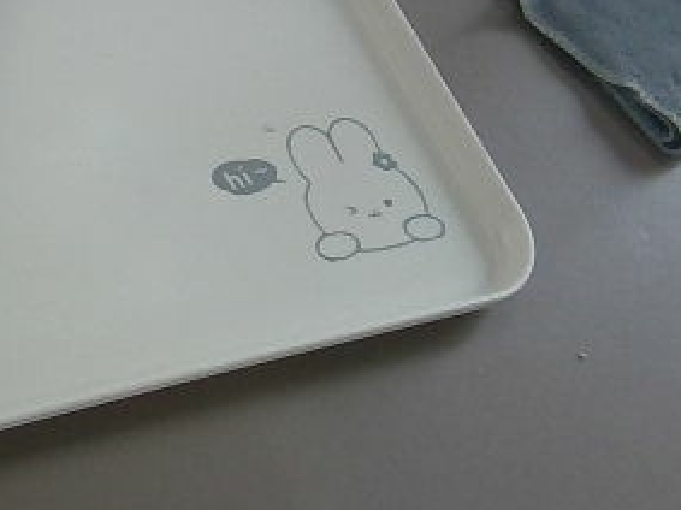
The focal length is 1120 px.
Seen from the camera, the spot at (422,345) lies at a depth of 16.9 inches.
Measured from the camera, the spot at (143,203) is 16.3 inches away.
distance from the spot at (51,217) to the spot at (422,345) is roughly 5.8 inches
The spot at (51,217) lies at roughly 15.5 inches from the camera.
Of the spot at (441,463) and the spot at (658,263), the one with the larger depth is the spot at (658,263).
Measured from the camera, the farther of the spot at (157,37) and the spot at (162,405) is the spot at (157,37).
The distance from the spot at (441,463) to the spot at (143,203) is 5.6 inches.
